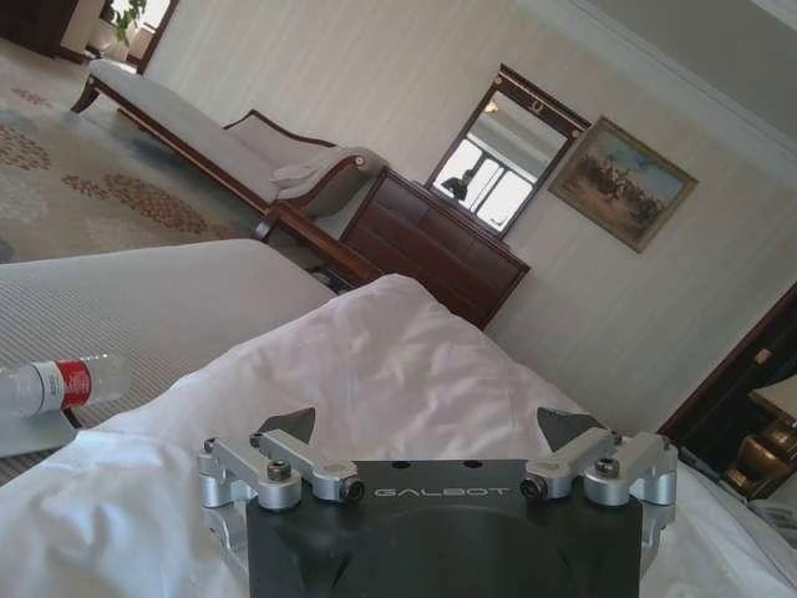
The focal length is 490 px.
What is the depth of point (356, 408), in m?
0.742
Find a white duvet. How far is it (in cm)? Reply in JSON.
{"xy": [402, 380], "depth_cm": 93.2}
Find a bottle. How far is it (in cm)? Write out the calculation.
Location: (37, 386)
Edges: (59, 362), (67, 407)
Size in pixels = sqrt((67 - 59)**2 + (407 - 362)**2) = 46 px
True size ~ 5.7 cm
Depth = focal length * true size / size in pixels = 490 * 5.7 / 46 = 60.7 cm
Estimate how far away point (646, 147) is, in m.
3.344
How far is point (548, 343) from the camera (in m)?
3.677
